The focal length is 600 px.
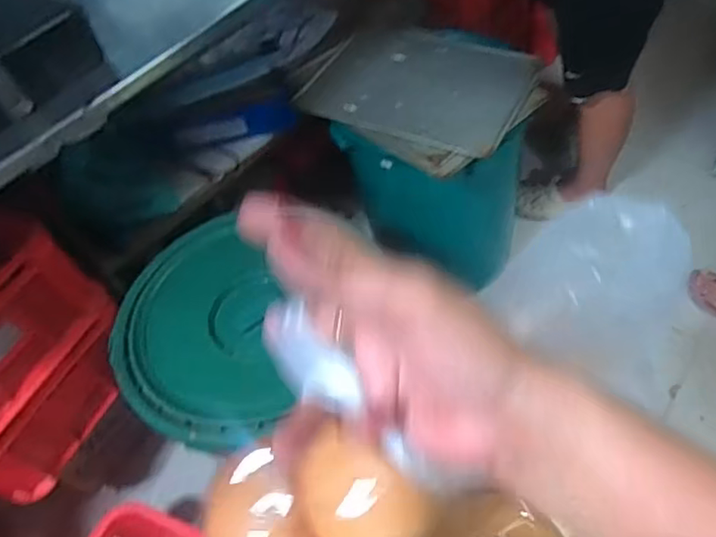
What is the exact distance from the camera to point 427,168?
1.120m

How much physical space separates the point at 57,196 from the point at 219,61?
1.790 ft

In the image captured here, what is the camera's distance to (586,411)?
0.204 meters

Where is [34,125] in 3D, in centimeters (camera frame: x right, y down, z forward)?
(-42.2, -18.7, 87.0)

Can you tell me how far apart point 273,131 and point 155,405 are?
0.921 metres

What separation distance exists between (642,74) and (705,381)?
147.4 cm

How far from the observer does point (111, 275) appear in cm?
136.6

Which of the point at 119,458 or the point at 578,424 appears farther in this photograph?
the point at 119,458

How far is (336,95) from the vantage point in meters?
1.286

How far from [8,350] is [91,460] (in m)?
0.427

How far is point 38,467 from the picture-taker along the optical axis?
1.096 m

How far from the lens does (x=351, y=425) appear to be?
263 millimetres

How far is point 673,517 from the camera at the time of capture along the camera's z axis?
0.191 m

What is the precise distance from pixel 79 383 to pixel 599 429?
3.555 ft

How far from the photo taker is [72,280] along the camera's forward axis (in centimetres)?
107.2

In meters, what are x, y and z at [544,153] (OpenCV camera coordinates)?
(0.598, -0.356, 1.820)

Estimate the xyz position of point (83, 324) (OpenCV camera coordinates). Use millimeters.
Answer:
(-458, 101, 1091)

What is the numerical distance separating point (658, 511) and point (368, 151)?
1.088 meters

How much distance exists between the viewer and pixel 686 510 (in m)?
0.190
